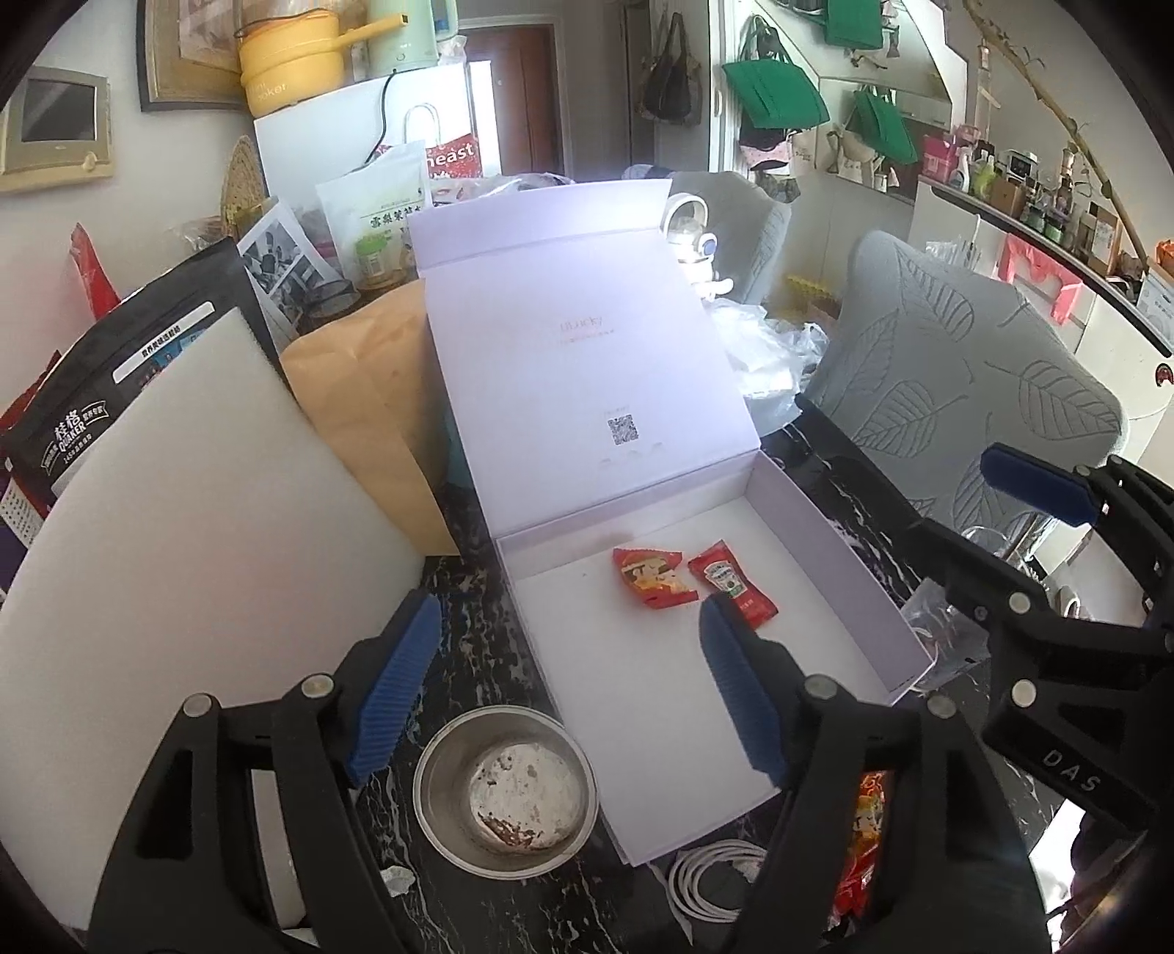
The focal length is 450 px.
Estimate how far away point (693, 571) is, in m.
0.328
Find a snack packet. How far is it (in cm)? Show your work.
Pixel: (650, 571)
Endpoints: (654, 608), (657, 550)
Apparent size = sqrt((657 - 654)^2 + (608 - 550)^2) = 58 px
Real size ≈ 4.1 cm
Distance from the camera = focal length * real size / apparent size = 450 * 4.1 / 58 = 31.8 cm
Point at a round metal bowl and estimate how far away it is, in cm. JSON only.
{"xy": [503, 789], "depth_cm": 22.6}
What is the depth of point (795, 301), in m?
2.048
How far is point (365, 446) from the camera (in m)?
0.272
